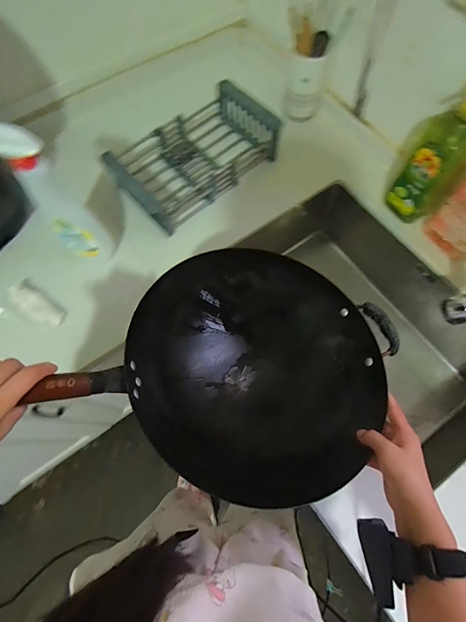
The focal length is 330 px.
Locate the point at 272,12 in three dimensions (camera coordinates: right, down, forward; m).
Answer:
(0.107, -0.805, 0.896)

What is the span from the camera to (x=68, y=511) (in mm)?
1193

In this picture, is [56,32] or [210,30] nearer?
[56,32]

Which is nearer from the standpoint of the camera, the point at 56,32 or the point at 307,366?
the point at 307,366

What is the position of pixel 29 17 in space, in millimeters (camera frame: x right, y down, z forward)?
(-409, -590, 666)

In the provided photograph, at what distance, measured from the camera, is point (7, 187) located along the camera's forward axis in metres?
0.61

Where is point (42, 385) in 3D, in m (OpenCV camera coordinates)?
(-0.196, 0.076, 0.341)

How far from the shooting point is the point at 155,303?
440 millimetres

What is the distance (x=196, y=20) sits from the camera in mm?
882

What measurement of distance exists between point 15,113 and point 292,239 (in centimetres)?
69.9

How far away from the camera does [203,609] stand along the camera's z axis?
0.863 ft

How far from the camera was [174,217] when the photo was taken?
713 millimetres

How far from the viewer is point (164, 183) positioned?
765 mm

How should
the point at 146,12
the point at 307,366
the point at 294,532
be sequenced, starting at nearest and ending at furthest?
the point at 307,366 → the point at 294,532 → the point at 146,12

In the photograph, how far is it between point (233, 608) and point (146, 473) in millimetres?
1109

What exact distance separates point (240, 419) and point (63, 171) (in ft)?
2.36

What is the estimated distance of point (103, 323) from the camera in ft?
2.14

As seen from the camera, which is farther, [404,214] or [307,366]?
[404,214]

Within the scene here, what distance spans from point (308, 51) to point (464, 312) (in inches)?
24.60

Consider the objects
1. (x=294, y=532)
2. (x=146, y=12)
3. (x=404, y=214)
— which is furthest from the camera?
(x=146, y=12)

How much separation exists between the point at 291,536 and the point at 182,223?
642 mm

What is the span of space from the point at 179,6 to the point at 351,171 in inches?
24.27

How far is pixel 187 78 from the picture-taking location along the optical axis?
2.870 feet
